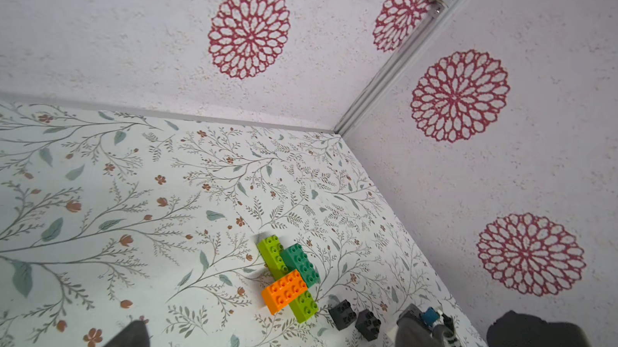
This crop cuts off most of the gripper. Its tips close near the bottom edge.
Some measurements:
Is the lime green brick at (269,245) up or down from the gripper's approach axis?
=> Down.
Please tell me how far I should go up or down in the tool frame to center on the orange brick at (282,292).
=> 19.5 cm down.
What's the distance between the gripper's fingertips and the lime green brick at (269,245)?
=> 32.2 cm.
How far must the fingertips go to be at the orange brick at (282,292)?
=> 27.5 cm.
